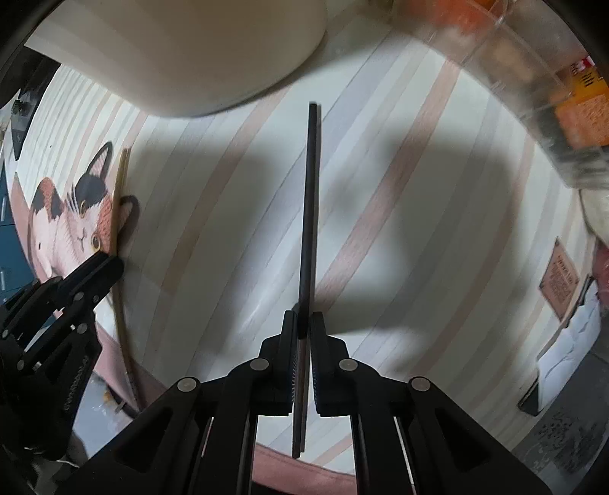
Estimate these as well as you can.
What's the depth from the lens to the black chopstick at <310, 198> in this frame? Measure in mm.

121 millimeters

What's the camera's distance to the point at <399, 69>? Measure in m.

0.103 meters

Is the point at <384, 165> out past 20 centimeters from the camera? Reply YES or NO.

NO

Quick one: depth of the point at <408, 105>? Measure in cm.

10.7 centimeters

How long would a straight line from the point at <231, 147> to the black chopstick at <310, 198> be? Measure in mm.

56 millimeters

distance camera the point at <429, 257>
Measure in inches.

4.7 inches

